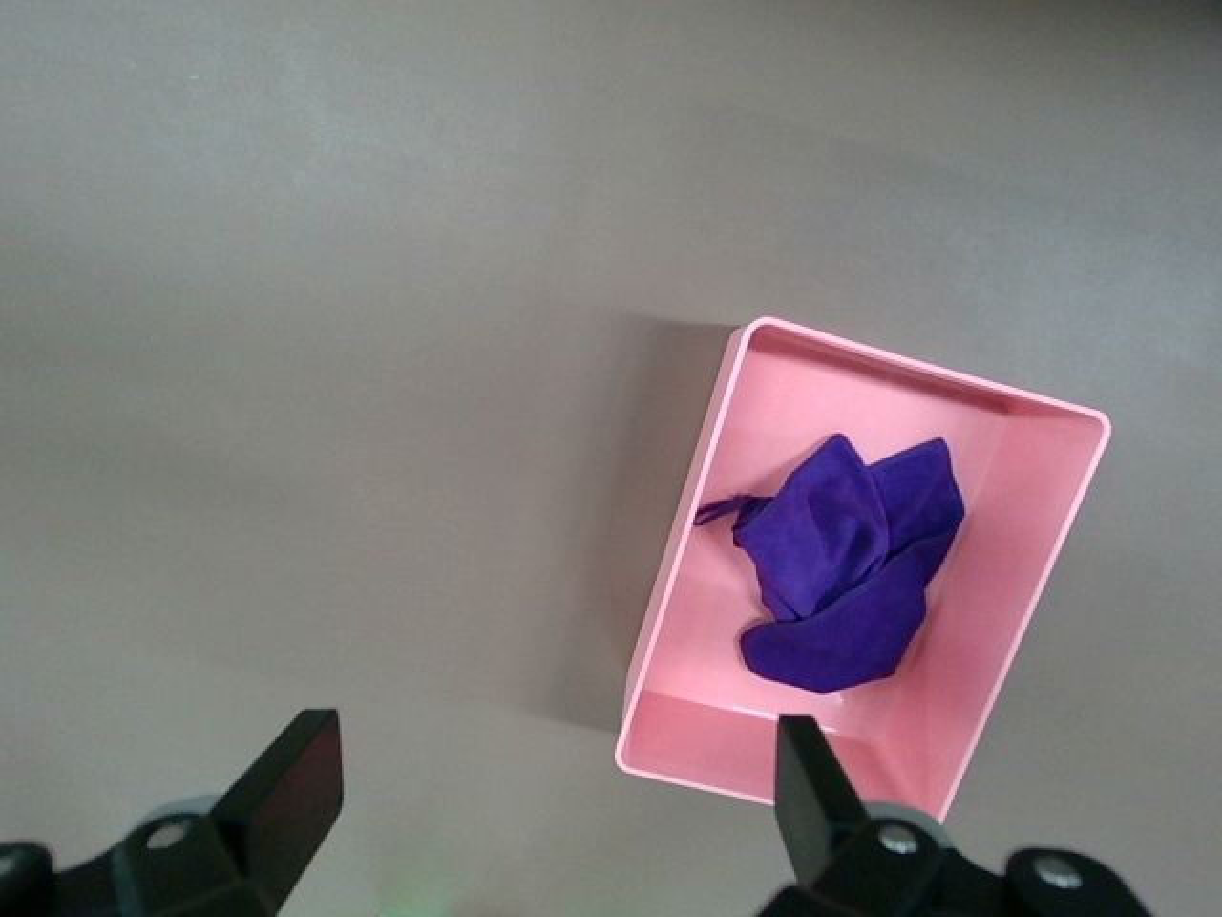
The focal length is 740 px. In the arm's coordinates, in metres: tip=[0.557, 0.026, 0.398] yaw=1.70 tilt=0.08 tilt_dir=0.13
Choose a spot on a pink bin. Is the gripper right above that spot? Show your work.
Pink bin: pixel (795, 386)
Where the gripper would land: (596, 434)
Gap right in the image ~ 0.150 m
Gap up in the image ~ 0.035 m
Image right, in the arm's axes = (cos(yaw), sin(yaw)) = (cos(1.70), sin(1.70)) = (-0.129, 0.992)
Image up, in the arm's axes = (-sin(yaw), cos(yaw)) = (-0.992, -0.129)
Move = gap right * image right + gap up * image up = 0.150 * (-0.129, 0.992) + 0.035 * (-0.992, -0.129) = (-0.054, 0.144) m
Target = tip + move = (0.557, 0.026) + (-0.054, 0.144) = (0.503, 0.170) m
Length of the move = sqrt((-0.054)**2 + 0.144**2) = 0.154 m
Lined up (within 0.02 m)? 0.154 >= 0.02, so no
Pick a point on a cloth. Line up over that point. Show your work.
Cloth: pixel (846, 549)
Where the gripper would land: (596, 434)
Gap right in the image ~ 0.188 m
Gap up in the image ~ -0.086 m
Image right, in the arm's axes = (cos(yaw), sin(yaw)) = (cos(1.70), sin(1.70)) = (-0.129, 0.992)
Image up, in the arm's axes = (-sin(yaw), cos(yaw)) = (-0.992, -0.129)
Move = gap right * image right + gap up * image up = 0.188 * (-0.129, 0.992) + (-0.086) * (-0.992, -0.129) = (0.061, 0.198) m
Target = tip + move = (0.557, 0.026) + (0.061, 0.198) = (0.618, 0.224) m
Length of the move = sqrt(0.061**2 + 0.198**2) = 0.207 m
Lined up before the move (within 0.02 m)? 0.207 >= 0.02, so no
